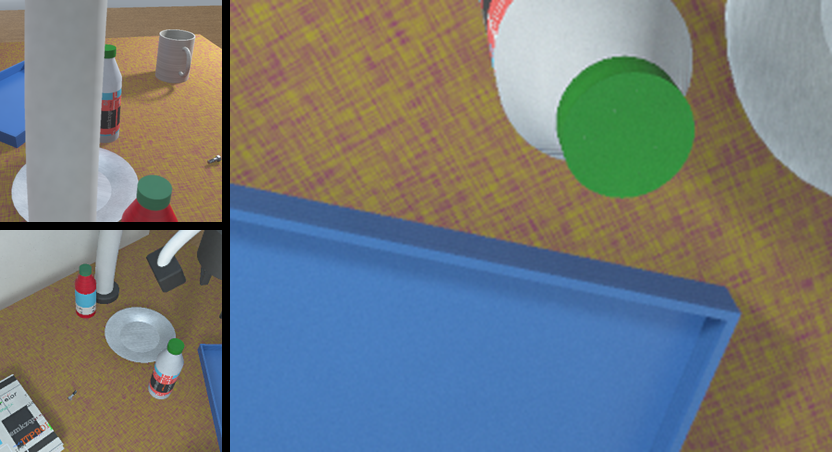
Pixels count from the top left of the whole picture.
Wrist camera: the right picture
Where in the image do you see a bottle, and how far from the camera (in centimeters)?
[586, 53], 24.1 centimeters

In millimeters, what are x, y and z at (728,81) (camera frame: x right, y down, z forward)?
(77, -57, 403)

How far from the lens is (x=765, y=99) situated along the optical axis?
1.282ft

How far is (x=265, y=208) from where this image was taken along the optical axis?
38.8cm

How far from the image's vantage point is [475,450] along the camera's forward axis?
1.532 ft

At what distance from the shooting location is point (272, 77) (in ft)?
1.26

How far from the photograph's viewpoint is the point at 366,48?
1.254ft

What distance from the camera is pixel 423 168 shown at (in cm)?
40.6

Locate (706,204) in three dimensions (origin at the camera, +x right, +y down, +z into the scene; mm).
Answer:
(74, -9, 425)

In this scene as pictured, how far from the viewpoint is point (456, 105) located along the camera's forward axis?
0.40m

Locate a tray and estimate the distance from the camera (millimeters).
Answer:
[366, 411], 451 millimeters

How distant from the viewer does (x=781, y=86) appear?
0.39m
